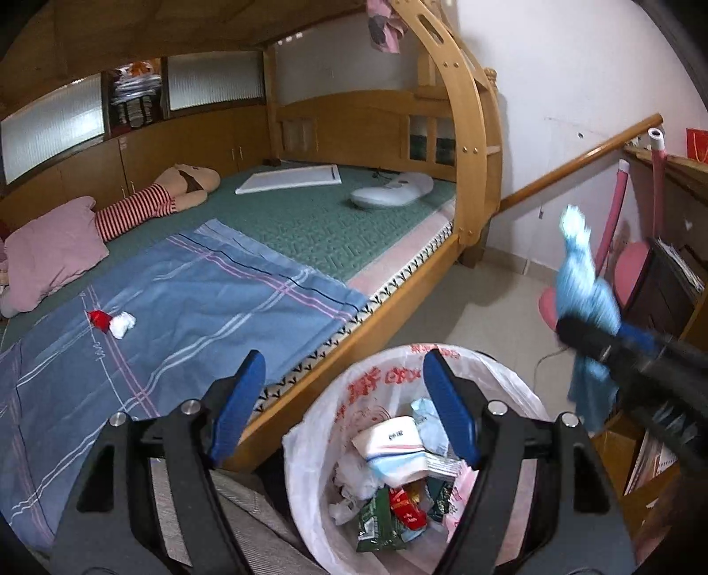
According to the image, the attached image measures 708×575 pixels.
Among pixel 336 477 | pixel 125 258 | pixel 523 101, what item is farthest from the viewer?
pixel 523 101

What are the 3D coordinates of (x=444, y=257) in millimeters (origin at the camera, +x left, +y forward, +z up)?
(-278, 720, 75)

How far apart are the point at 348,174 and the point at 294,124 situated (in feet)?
2.163

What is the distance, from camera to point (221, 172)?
1.535 m

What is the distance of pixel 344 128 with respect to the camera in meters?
1.349

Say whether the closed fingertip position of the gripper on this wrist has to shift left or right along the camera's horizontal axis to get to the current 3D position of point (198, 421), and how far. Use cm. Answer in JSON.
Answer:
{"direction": "left", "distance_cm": 4.6}

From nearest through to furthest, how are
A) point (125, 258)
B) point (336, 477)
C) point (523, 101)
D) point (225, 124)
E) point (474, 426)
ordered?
point (474, 426)
point (336, 477)
point (125, 258)
point (523, 101)
point (225, 124)

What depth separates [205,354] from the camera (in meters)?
0.374

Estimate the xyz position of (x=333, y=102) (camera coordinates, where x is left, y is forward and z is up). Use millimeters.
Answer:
(57, 1296, 1028)

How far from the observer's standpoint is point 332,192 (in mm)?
1048

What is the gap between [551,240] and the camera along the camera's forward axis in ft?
3.321

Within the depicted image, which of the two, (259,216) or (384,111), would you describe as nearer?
(259,216)

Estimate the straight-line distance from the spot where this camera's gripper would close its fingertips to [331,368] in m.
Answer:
0.302

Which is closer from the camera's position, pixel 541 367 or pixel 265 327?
pixel 265 327

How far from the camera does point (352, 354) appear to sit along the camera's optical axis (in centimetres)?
45.6

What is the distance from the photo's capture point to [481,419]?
7.2cm

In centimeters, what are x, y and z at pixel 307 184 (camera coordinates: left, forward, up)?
(16.4, 115.9, 44.8)

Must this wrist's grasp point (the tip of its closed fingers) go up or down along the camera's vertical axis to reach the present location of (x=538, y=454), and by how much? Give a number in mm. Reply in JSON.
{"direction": "down", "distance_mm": 21}

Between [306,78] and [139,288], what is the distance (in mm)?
1602

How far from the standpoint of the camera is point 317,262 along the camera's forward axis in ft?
1.965

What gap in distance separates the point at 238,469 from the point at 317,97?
5.673ft

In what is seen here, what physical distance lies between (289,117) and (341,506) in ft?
6.337

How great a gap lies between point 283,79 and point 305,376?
1934 millimetres

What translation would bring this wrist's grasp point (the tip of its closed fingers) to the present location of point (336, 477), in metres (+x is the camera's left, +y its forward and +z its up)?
(0.009, 0.153, -0.211)

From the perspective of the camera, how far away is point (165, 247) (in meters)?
0.713

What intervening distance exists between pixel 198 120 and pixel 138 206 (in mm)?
734

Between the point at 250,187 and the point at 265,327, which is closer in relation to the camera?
the point at 265,327
